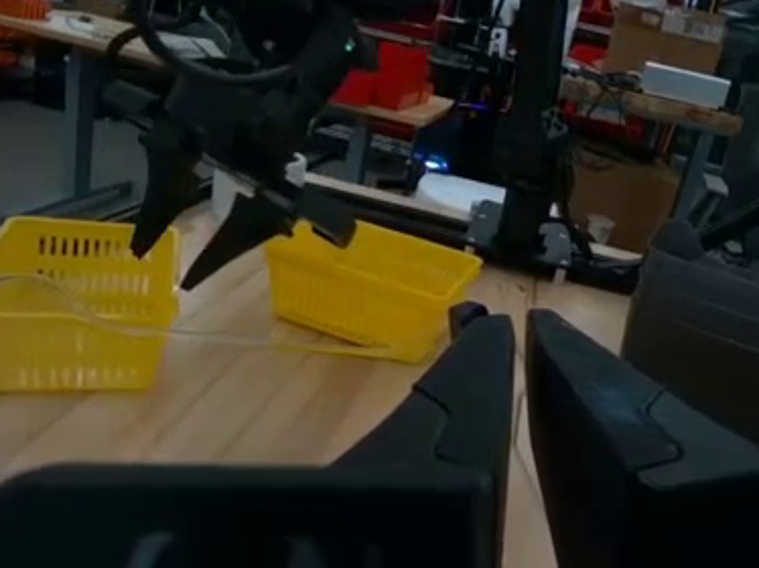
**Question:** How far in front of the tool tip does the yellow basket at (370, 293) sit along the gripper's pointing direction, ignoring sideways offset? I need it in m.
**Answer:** 0.350

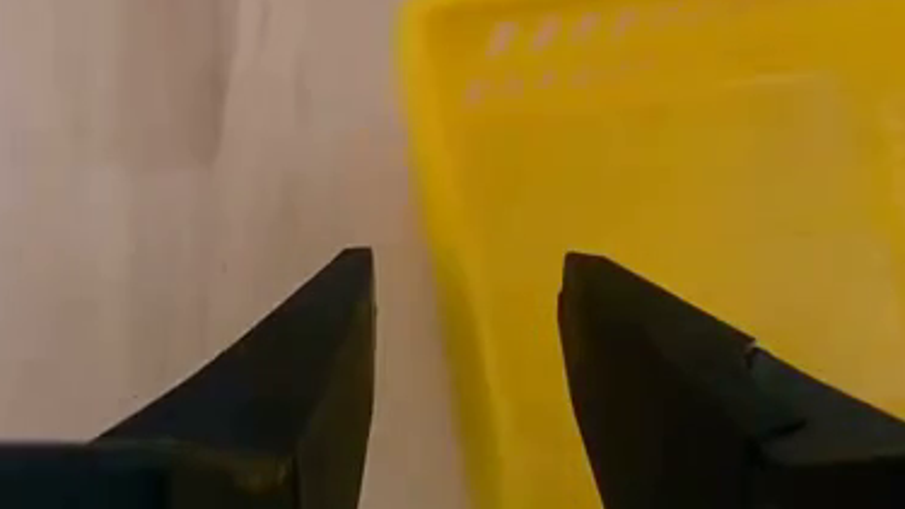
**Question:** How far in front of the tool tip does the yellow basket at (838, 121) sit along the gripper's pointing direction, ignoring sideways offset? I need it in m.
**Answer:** 0.069

